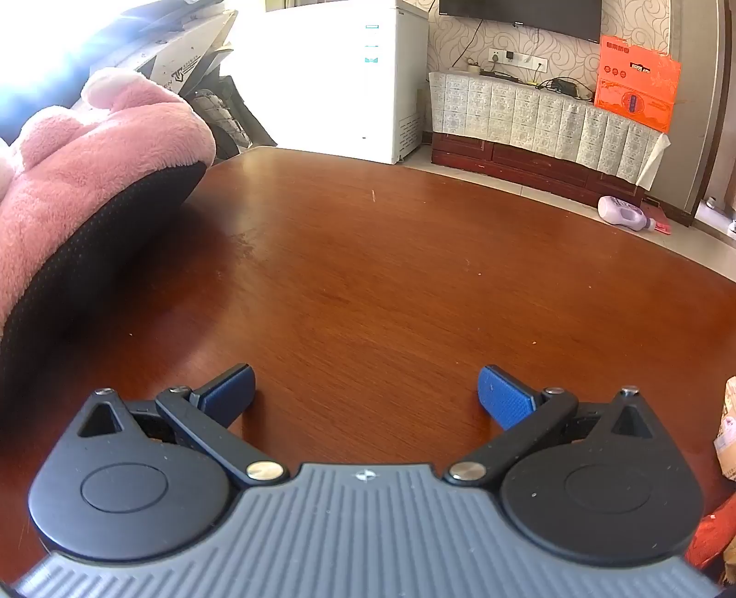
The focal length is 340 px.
> Distance of the point at <109, 308> from the lens?
7.4 inches.
> So how far away from us is the point at <592, 141> in this picture?
48.8 inches.
> Would you say the point at <258, 316> lies more than 5 inches from where the camera is?
Yes.
> From this vantage point, how far off is the point at <377, 380>?
6.1 inches.
> How far does the camera sit from the point at <332, 426>?
5.4 inches.
